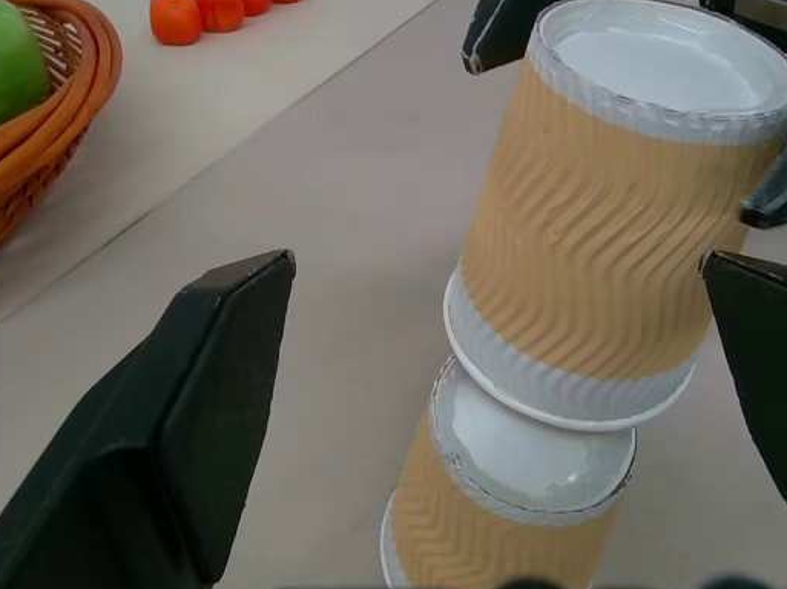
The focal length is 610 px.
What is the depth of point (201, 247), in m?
0.301
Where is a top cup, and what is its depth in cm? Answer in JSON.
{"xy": [651, 109], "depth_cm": 10.4}
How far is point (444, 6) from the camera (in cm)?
56.0
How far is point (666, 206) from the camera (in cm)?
11.1
